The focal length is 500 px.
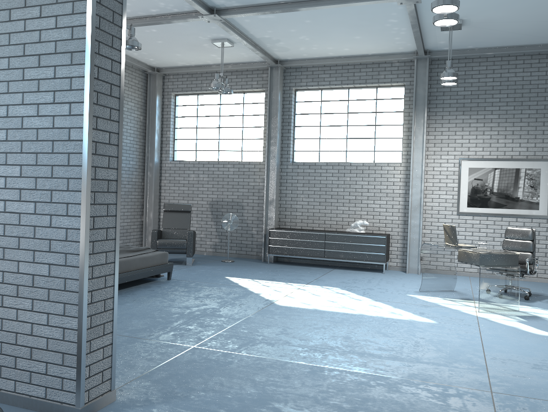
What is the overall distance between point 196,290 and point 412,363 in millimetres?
3472

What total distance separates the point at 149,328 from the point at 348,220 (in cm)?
562

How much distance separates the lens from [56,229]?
290 centimetres

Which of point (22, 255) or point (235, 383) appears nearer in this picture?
point (22, 255)

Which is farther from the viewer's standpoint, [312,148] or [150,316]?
[312,148]

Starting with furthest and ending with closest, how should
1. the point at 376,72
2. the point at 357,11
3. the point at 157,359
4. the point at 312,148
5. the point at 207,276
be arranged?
the point at 312,148
the point at 376,72
the point at 207,276
the point at 357,11
the point at 157,359

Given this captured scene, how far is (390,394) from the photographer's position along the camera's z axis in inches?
134

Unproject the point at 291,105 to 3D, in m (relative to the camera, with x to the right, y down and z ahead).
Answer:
(0.35, -2.02, 10.07)

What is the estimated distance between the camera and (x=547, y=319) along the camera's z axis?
581 centimetres

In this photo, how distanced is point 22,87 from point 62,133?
1.35 ft

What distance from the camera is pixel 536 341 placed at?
483 cm

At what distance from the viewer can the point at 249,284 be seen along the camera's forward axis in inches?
290

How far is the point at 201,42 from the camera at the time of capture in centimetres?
892

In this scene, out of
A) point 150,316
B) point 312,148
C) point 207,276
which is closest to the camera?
point 150,316

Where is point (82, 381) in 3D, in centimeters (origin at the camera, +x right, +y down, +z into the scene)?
(-109, 100, 285)

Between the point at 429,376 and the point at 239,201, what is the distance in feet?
23.3

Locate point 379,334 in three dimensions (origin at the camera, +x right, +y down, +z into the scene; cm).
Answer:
(103, 125, 488)

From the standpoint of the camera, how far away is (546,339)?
16.1 feet

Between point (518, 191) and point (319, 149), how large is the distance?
3721mm

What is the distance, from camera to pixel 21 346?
300 cm

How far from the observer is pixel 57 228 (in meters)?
2.90

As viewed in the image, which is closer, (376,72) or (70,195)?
(70,195)

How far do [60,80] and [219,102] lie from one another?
8.07 m
